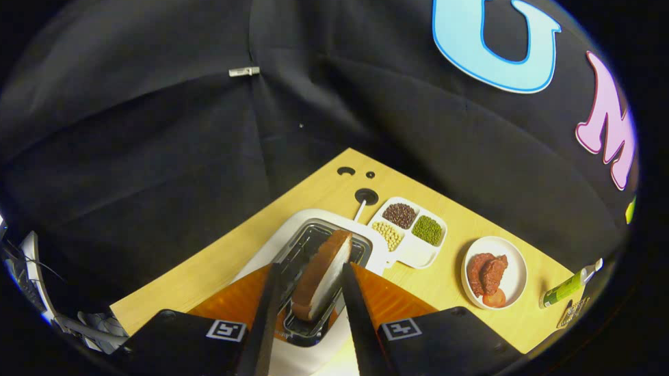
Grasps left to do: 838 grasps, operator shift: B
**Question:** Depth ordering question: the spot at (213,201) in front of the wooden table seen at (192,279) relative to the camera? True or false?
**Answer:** false

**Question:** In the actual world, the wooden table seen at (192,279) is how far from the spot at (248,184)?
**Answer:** I get 566 millimeters.

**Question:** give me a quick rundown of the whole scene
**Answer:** A two-finger gripper is over a light wood table with a black tray, a white divided dish of small beans or grains, a white bowl of reddish-brown food and a green bottle. Dark fabric hangs behind the table, with big colored letters on it at the upper right.

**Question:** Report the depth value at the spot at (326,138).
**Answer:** Roughly 771 millimeters.

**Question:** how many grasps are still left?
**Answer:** There are 838 grasps left to do.

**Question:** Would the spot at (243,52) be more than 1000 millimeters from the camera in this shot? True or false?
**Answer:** false

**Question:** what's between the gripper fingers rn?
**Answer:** A brown and white piece, looks like bread

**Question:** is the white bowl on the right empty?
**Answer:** No, there's reddish-brown food in it.

